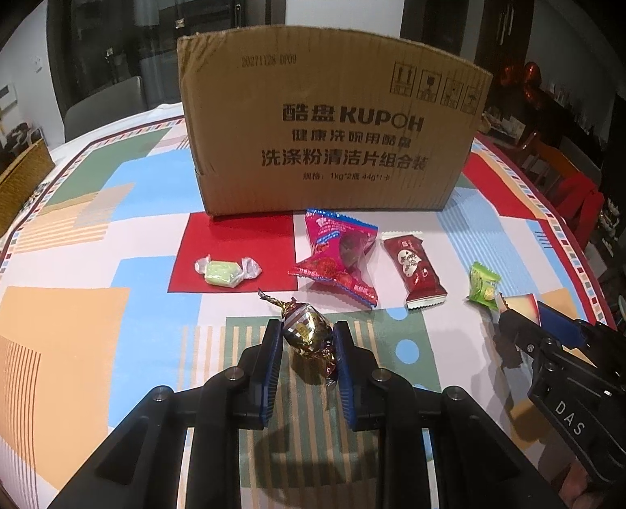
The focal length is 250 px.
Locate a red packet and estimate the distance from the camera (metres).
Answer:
[416,269], 0.162 metres

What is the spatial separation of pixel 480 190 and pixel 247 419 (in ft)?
1.171

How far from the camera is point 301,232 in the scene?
0.201 m

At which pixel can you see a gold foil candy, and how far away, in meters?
[309,333], 0.105 meters

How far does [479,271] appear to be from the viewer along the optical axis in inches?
6.86

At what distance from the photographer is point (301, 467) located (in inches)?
3.75

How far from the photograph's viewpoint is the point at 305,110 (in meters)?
0.142

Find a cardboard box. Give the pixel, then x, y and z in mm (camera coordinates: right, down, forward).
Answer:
(330, 130), at (12, -84, 156)

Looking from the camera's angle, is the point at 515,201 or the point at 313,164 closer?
the point at 313,164

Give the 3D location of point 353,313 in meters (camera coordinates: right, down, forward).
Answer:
(0.026, 0.038, 0.158)

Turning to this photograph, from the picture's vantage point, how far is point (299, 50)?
11.0 cm

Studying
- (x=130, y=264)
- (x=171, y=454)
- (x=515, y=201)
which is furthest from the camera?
(x=515, y=201)

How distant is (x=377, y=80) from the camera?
12.9 centimetres

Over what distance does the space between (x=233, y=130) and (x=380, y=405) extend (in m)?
0.168

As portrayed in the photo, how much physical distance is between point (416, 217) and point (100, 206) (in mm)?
360

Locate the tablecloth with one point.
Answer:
(87,314)

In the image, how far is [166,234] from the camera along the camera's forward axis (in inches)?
7.57

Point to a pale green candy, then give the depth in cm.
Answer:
(226,271), 16.1 cm

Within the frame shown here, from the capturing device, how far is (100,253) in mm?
173

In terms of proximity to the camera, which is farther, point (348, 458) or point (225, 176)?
point (225, 176)

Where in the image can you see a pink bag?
[339, 261]

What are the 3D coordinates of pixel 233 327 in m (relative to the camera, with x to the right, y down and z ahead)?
(-0.050, 0.045, 0.146)

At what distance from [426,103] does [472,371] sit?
0.189m
